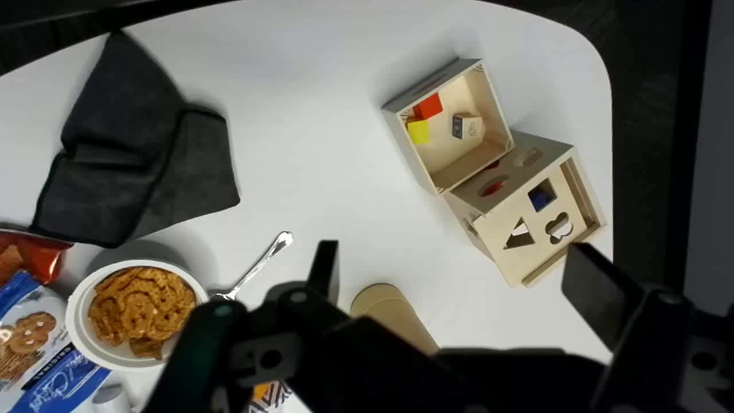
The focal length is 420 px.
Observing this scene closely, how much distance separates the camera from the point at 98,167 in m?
0.48

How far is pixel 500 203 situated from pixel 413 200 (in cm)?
15.2

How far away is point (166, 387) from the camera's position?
0.08 meters

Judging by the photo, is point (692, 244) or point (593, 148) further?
point (692, 244)

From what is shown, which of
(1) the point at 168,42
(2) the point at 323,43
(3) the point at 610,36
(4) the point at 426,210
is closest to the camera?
(1) the point at 168,42

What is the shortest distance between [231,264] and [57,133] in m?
0.25

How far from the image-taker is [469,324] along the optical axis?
0.75m

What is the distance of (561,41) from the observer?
618 millimetres

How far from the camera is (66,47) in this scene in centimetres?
45.0

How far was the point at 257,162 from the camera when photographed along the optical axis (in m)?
0.55

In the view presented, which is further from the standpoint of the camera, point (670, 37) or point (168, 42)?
point (670, 37)

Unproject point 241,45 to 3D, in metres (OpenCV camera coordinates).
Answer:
(-0.152, -0.194, 0.500)

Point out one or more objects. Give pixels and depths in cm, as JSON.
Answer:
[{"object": "yellow block", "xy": [418, 132], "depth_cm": 57.2}, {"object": "dark cloth", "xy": [115, 137], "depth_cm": 47.8}, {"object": "pale block", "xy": [467, 125], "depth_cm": 59.6}, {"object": "red block", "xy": [429, 106], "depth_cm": 55.9}]

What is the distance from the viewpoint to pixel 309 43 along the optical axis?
52.1cm

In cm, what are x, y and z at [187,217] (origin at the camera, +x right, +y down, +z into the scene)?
(-23.1, 1.1, 53.4)

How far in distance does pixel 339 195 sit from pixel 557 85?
372 millimetres

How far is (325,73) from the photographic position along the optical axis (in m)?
0.54

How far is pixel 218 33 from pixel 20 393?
48.5cm
